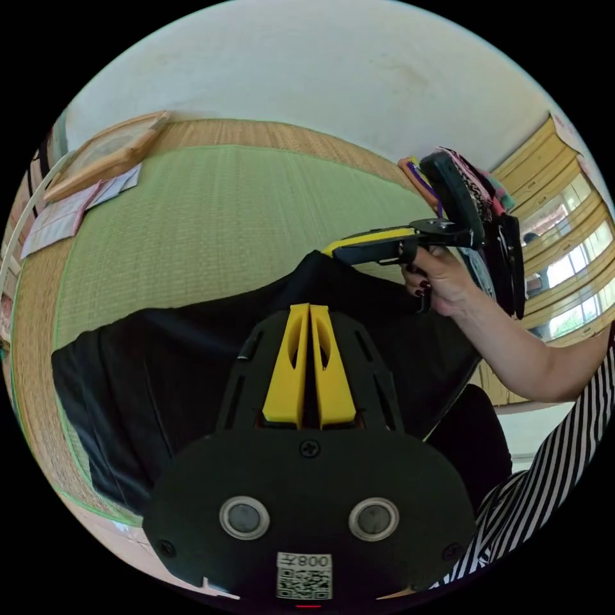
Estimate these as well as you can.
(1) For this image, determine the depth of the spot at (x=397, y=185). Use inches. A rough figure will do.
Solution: About 21 in from the camera.
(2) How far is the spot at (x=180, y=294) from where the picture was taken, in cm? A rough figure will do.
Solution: 19 cm, roughly.
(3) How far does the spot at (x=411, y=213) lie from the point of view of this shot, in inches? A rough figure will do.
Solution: 19 in or so.
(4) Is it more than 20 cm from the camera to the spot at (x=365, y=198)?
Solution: yes
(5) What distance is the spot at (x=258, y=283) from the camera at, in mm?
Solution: Somewhere near 230 mm.
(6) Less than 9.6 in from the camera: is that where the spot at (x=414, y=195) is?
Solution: no
